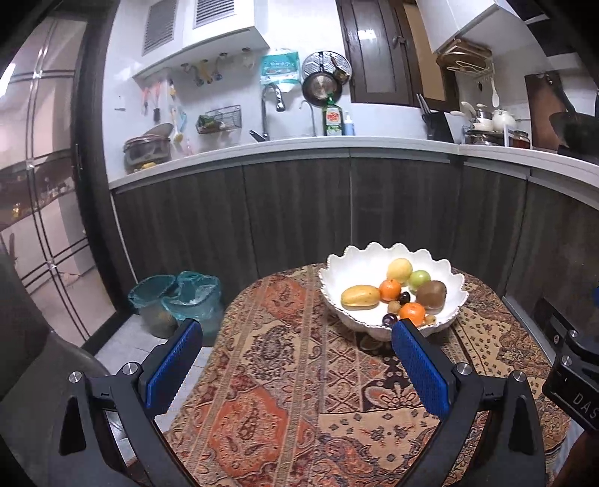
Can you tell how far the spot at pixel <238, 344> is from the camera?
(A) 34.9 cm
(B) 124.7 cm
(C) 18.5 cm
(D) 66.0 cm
A
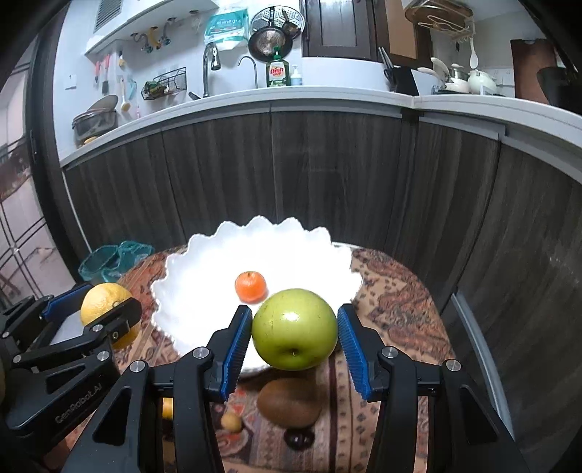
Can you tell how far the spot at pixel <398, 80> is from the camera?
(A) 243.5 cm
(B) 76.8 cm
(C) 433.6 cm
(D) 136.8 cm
B
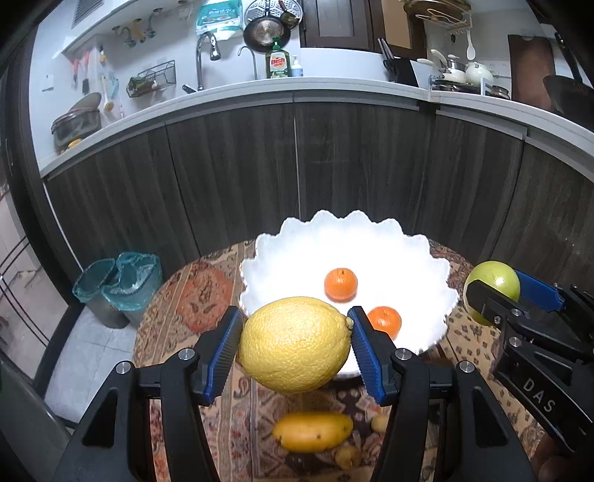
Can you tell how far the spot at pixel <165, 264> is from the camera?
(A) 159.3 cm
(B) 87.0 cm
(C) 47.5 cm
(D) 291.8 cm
B
